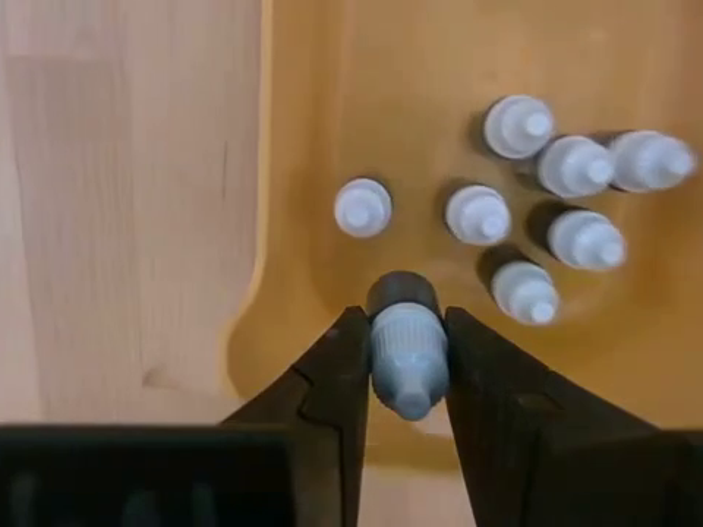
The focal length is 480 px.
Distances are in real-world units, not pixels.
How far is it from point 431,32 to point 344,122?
0.136 ft

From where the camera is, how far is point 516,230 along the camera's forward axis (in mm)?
171

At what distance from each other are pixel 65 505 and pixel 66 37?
0.186 metres

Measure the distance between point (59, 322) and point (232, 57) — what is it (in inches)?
5.01

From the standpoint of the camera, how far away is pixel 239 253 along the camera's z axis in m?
0.182

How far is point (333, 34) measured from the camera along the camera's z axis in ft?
0.529

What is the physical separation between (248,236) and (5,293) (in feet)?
0.347

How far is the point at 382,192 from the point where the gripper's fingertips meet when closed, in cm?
5.1

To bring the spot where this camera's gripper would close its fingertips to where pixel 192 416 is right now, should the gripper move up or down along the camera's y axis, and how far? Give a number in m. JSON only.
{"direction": "down", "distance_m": 0.046}

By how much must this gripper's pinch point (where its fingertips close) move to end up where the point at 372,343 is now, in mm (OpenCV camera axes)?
(-7, -2, -15)

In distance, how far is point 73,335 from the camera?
0.195 m

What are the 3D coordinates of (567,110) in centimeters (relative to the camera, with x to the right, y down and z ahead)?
(7.4, -5.3, 16.2)

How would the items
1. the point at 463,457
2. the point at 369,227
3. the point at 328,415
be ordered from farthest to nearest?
the point at 369,227
the point at 463,457
the point at 328,415

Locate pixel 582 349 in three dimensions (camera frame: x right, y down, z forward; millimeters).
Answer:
(83, 31, 168)

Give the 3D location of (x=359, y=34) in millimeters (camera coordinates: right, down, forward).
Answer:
(3, -79, 162)

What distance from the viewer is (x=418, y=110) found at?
165 mm

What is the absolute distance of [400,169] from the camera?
17.0 cm

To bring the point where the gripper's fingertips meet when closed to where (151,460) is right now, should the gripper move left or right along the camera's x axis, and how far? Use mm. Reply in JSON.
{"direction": "left", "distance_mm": 26}

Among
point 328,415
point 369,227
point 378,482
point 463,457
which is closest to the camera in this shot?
point 328,415

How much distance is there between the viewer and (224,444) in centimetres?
3.5

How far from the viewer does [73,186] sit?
182 millimetres

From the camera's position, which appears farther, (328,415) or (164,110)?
(164,110)

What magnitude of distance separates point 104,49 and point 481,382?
17.3 centimetres

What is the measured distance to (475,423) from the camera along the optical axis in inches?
3.21

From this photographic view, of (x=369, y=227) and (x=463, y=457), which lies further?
(x=369, y=227)

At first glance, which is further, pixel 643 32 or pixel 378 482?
pixel 378 482

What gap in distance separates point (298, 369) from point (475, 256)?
114mm
